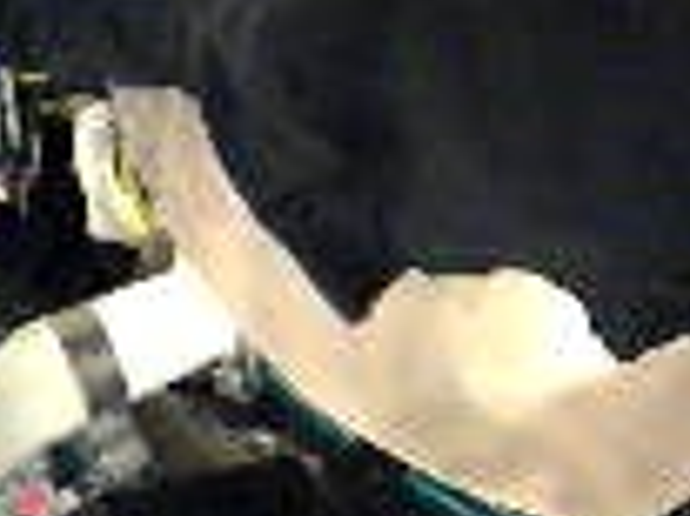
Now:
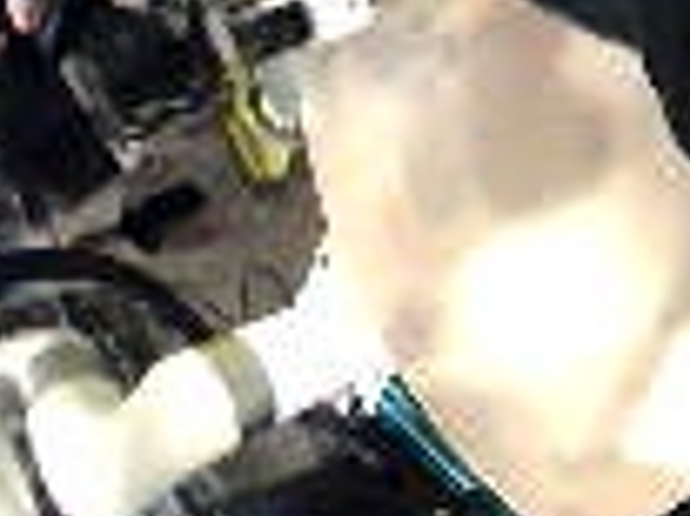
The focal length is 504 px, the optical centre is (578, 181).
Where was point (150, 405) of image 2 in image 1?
[0, 373]
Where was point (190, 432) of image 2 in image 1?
[29, 388]
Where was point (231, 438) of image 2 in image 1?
[77, 409]
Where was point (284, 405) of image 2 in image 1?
[135, 378]
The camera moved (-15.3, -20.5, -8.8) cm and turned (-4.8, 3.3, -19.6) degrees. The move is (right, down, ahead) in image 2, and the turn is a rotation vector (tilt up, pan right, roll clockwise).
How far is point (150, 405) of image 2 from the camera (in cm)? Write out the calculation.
Match in image 1: (0, 373)
Lens distortion: too large to triangulate
Estimated depth: about 28.7 cm
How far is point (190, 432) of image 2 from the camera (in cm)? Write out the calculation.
Match in image 1: (29, 388)
Lens distortion: too large to triangulate
Estimated depth: about 30.1 cm
